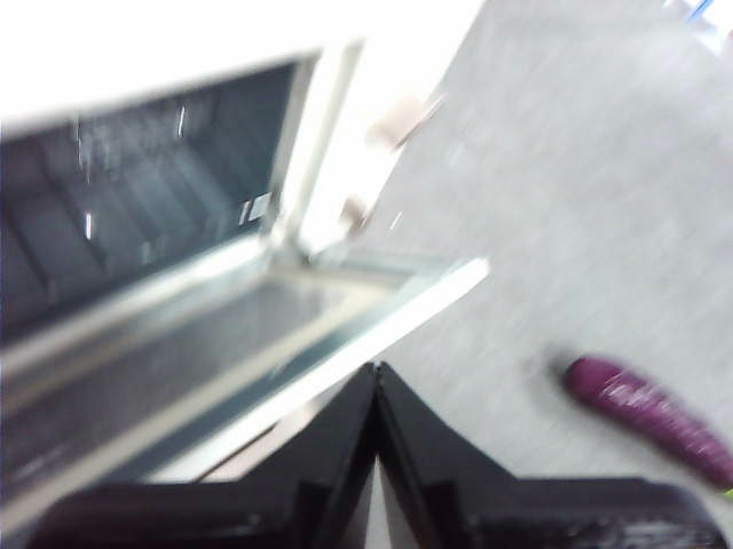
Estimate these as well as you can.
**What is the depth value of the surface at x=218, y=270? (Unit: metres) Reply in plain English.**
The distance from the camera to the surface at x=218, y=270 is 0.308 metres.

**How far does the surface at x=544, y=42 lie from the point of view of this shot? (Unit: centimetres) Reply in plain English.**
The camera sees the surface at x=544, y=42 at a depth of 60.6 centimetres.

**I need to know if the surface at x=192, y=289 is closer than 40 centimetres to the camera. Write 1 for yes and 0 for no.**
1

